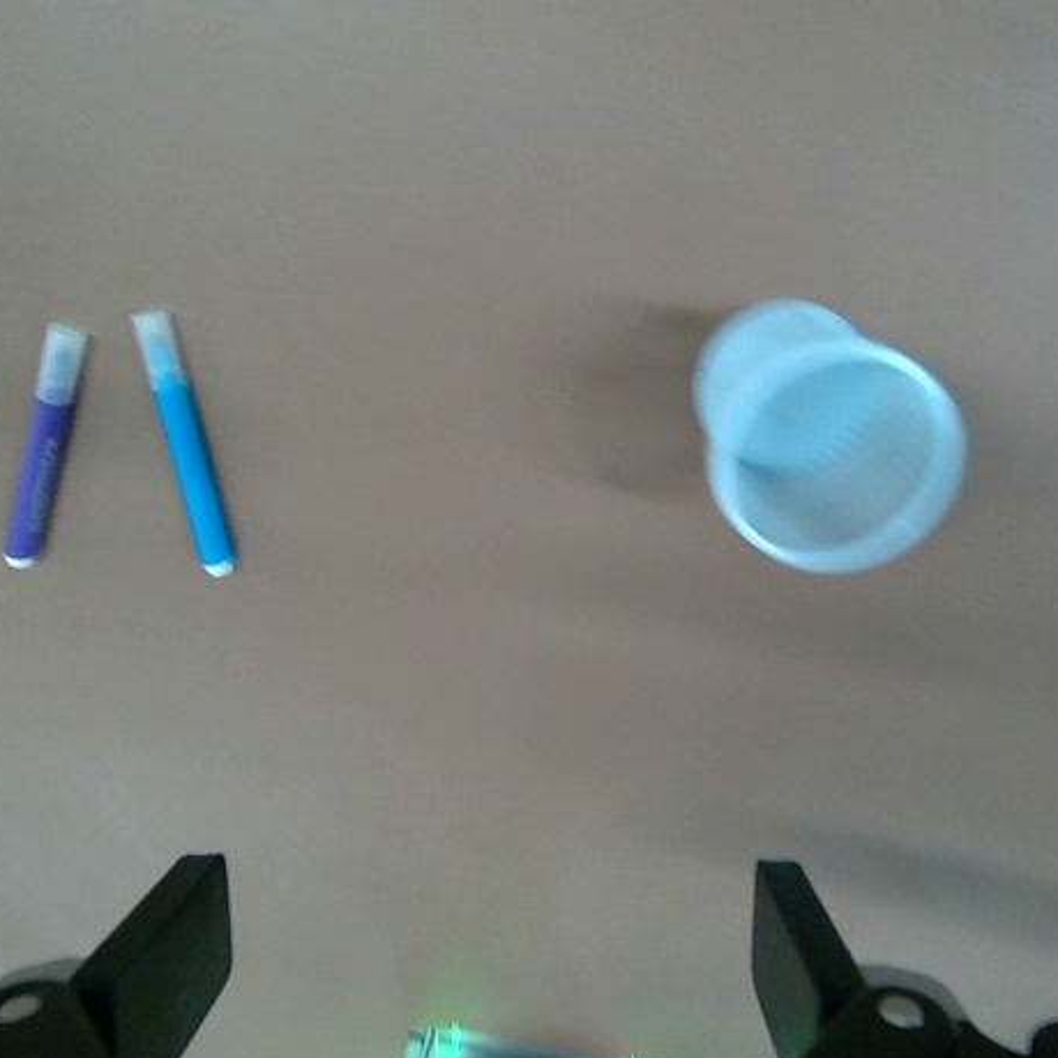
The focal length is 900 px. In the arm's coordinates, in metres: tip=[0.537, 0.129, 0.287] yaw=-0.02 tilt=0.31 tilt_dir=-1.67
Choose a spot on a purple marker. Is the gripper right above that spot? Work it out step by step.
Purple marker: pixel (38, 443)
Where the gripper would land: (547, 428)
Error right in the image ~ -0.248 m
Error up in the image ~ -0.004 m
Image right, in the arm's axes = (cos(yaw), sin(yaw)) = (cos(-0.02), sin(-0.02)) = (1.000, -0.020)
Image up, in the arm's axes = (-sin(yaw), cos(yaw)) = (0.020, 1.000)
Move = error right * image right + error up * image up = -0.248 * (1.000, -0.020) + (-0.004) * (0.020, 1.000) = (-0.248, 0.001) m
Goal = tip + move = (0.537, 0.129) + (-0.248, 0.001) = (0.289, 0.130) m
Length of the move = sqrt((-0.248)**2 + 0.001**2) = 0.248 m
Lined up (within 0.02 m)? 0.248 >= 0.02, so no
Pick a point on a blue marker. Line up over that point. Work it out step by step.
Blue marker: pixel (183, 443)
Where the gripper would land: (547, 428)
Error right in the image ~ -0.176 m
Error up in the image ~ -0.005 m
Image right, in the arm's axes = (cos(yaw), sin(yaw)) = (cos(-0.02), sin(-0.02)) = (1.000, -0.020)
Image up, in the arm's axes = (-sin(yaw), cos(yaw)) = (0.020, 1.000)
Move = error right * image right + error up * image up = -0.176 * (1.000, -0.020) + (-0.005) * (0.020, 1.000) = (-0.176, -0.001) m
Goal = tip + move = (0.537, 0.129) + (-0.176, -0.001) = (0.361, 0.128) m
Length of the move = sqrt((-0.176)**2 + (-0.001)**2) = 0.176 m
Lined up before moving (within 0.02 m)? 0.176 >= 0.02, so no
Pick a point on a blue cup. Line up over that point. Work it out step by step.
Blue cup: pixel (835, 434)
Where the gripper would land: (547, 428)
Error right in the image ~ 0.137 m
Error up in the image ~ 0.000 m
Image right, in the arm's axes = (cos(yaw), sin(yaw)) = (cos(-0.02), sin(-0.02)) = (1.000, -0.020)
Image up, in the arm's axes = (-sin(yaw), cos(yaw)) = (0.020, 1.000)
Move = error right * image right + error up * image up = 0.137 * (1.000, -0.020) + 0.000 * (0.020, 1.000) = (0.137, -0.003) m
Goal = tip + move = (0.537, 0.129) + (0.137, -0.003) = (0.674, 0.126) m
Length of the move = sqrt(0.137**2 + (-0.003)**2) = 0.137 m
Lined up before moving (within 0.02 m)? 0.137 >= 0.02, so no
